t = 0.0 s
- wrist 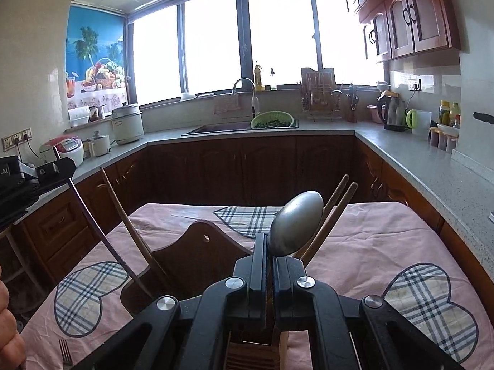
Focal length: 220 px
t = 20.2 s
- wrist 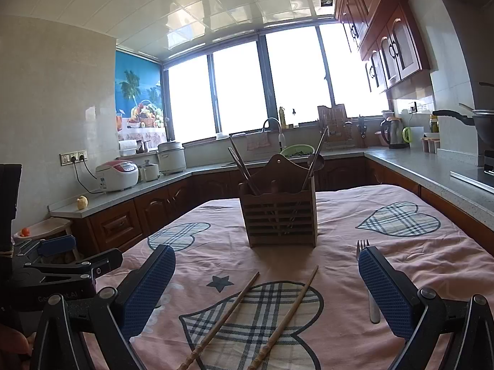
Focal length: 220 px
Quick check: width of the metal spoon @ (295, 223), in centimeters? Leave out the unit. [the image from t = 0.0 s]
2.0
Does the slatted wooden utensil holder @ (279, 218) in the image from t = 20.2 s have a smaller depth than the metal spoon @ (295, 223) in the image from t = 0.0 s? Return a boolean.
false
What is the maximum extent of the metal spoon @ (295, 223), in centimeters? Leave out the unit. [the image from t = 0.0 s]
3.6
